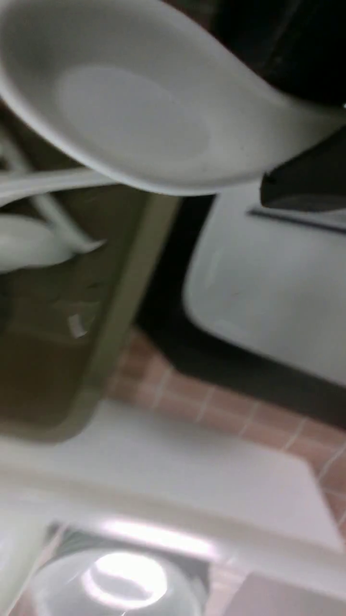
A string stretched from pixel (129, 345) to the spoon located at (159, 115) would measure 267 mm.
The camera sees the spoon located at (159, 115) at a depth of 101 mm.
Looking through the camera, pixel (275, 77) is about 101 mm away.
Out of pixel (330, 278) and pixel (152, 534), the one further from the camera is pixel (330, 278).
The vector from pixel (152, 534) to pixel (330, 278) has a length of 210 mm.
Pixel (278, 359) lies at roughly 345 mm from the camera.
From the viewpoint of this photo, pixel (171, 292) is 332 mm away.
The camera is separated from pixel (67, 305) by 340 mm.
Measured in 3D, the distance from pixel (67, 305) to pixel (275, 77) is 269 mm.
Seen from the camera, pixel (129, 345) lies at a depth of 353 mm.
